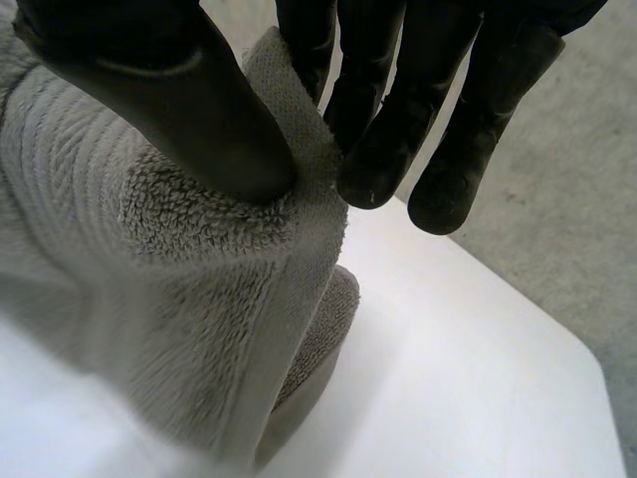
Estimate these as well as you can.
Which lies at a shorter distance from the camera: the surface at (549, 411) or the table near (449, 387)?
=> the table near (449, 387)
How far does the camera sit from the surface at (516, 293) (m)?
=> 0.588 m
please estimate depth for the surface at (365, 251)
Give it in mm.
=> 451 mm
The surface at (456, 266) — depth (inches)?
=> 21.7 in
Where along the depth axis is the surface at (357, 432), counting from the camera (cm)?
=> 25.9 cm
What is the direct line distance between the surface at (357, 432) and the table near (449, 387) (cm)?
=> 11.3 cm
